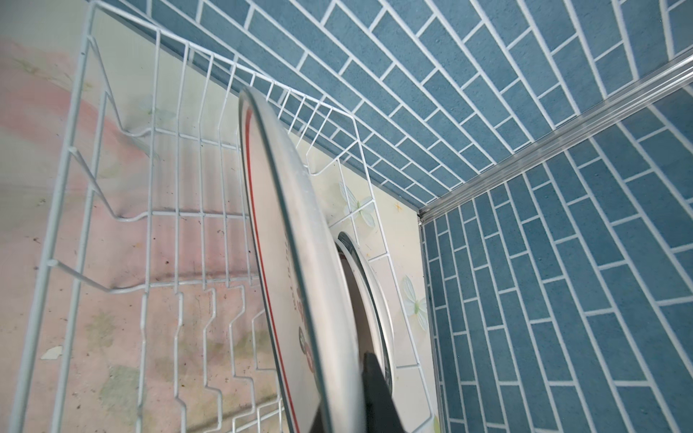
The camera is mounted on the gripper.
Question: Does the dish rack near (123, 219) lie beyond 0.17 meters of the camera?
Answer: Yes.

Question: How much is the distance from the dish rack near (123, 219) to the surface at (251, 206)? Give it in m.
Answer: 0.196

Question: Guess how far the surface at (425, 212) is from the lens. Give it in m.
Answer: 0.739

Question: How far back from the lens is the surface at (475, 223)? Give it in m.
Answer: 0.621

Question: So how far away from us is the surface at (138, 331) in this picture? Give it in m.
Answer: 0.250

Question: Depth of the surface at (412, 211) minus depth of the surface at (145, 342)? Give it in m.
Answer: 0.435

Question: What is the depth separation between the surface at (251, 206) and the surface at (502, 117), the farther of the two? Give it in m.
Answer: 0.307

